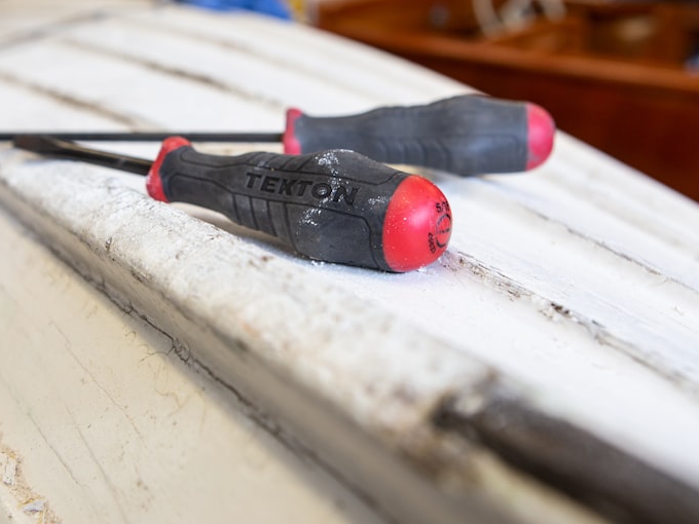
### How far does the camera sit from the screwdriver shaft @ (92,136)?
372 mm

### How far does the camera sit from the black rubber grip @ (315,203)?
249 mm

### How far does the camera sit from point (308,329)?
210 mm

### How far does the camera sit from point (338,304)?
216 mm

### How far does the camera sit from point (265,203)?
262 mm

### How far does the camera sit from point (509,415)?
185 mm

